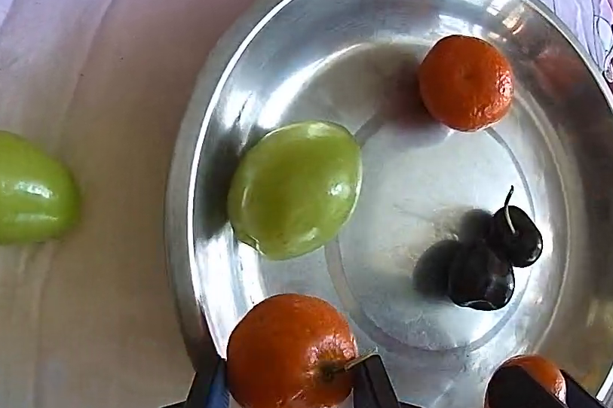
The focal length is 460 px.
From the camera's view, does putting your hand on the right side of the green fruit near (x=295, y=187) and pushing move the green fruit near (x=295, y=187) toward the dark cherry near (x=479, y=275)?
no

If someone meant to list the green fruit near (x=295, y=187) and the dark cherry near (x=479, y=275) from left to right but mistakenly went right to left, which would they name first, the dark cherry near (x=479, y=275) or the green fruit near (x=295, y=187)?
the dark cherry

